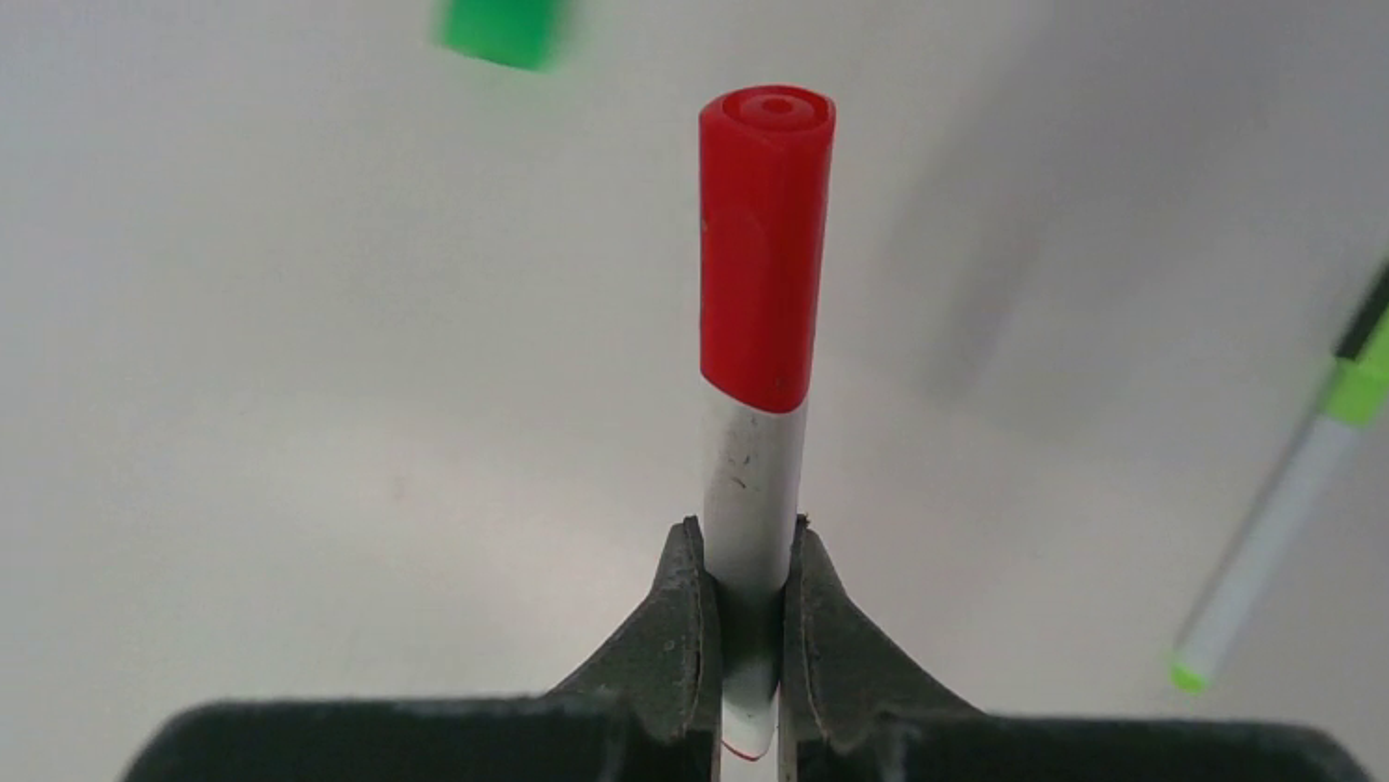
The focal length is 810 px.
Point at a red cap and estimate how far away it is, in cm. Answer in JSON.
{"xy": [766, 129], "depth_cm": 6.8}
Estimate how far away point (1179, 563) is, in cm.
19.4
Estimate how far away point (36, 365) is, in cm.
23.9
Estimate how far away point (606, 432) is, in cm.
21.2
